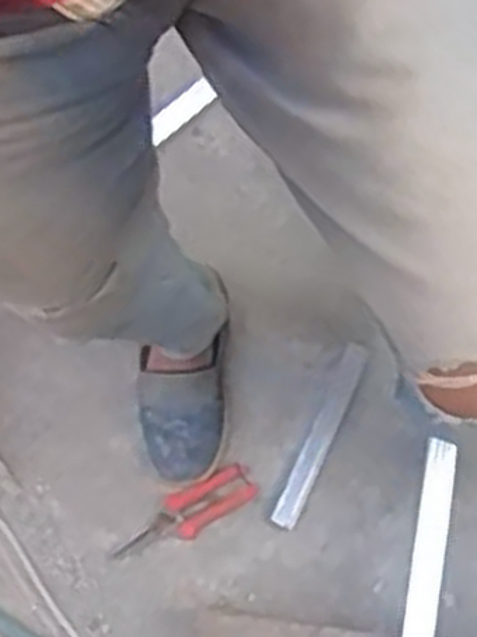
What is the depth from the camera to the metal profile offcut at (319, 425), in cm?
120.4
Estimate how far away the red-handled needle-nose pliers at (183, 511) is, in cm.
118.3
